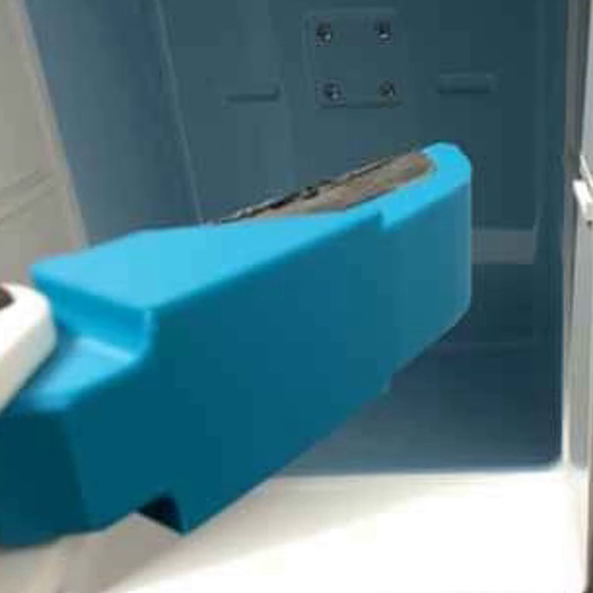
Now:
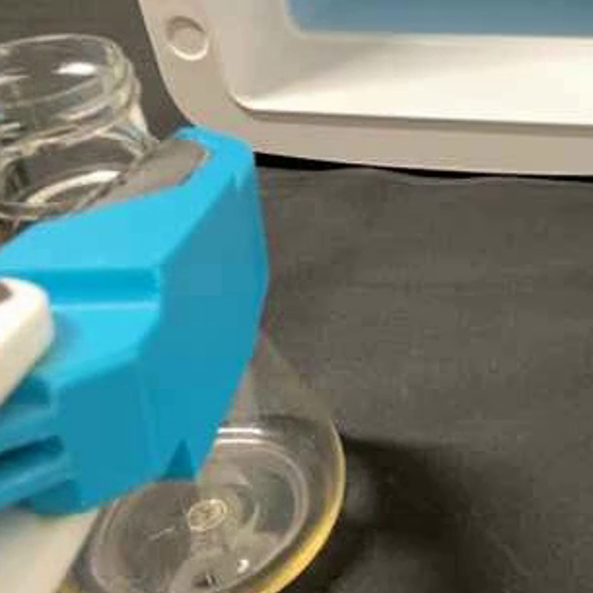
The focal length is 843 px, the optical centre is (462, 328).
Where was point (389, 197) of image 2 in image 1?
out of view
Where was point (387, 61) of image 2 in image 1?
[240, 517]
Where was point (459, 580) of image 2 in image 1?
out of view
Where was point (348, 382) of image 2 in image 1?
out of view
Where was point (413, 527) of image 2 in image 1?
out of view
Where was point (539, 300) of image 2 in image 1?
out of view
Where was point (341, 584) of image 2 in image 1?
out of view
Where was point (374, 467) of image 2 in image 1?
out of view
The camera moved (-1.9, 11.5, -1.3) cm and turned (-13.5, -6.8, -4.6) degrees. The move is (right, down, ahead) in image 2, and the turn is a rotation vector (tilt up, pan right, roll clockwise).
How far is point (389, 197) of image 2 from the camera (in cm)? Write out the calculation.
In image 1: out of view, so can't triangulate
Depth ~ 37.2 cm
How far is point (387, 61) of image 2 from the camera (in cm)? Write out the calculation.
In image 1: (240, 517)
Lens distortion: small
Corrected for the turn = (240, 517) rotated by (13.5, 6.8, 4.6) degrees = (342, 300)
Shift in y = 300 - 61 = 239 px
Pixels from centre = 300 - 328 = -28 px
Depth = (focal length * move down - pixels from centre * move ahead) / shift = (843 * 11.5 - (-28) * (-1.3)) / 239 = (9694.5 - 36.4) / 239 = 9658.1 / 239 = 40.4 cm
